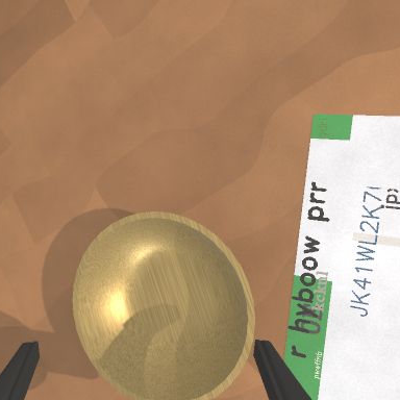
the bowl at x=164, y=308 distance along gripper axis:
5.1cm
the bowl lateral offset from the jaws:
right 0.8cm
